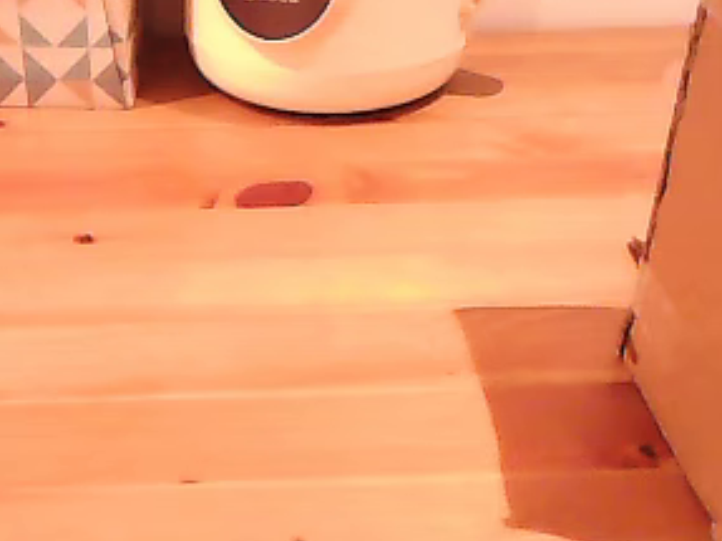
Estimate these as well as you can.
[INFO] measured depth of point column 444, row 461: 0.364 meters
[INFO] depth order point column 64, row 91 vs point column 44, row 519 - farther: point column 64, row 91
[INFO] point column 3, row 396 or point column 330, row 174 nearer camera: point column 3, row 396
